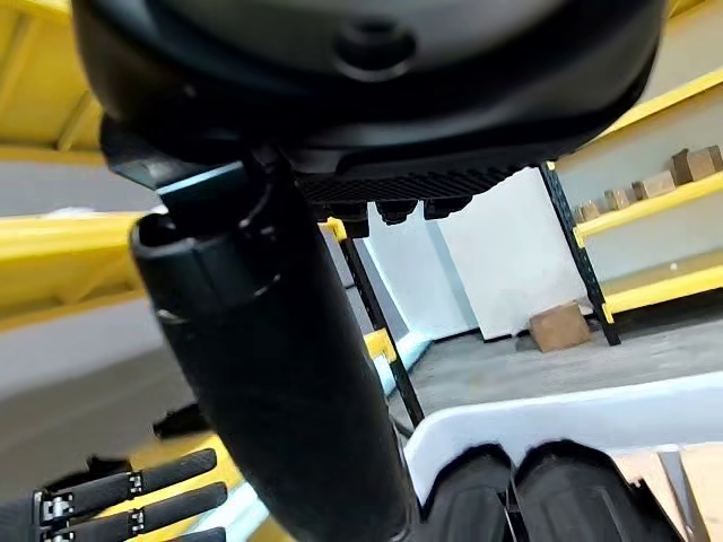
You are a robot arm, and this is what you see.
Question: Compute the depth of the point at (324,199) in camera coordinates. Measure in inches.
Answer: ~2.9 inches

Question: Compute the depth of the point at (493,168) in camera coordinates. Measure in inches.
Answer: ~2.5 inches

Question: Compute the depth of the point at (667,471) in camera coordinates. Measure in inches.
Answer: ~15.1 inches

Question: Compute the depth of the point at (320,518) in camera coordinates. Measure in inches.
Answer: ~2.9 inches

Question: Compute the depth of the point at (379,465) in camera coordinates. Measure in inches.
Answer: ~3.1 inches

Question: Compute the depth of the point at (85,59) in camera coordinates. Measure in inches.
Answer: ~1.8 inches

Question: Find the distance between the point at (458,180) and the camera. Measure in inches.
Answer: ~2.7 inches

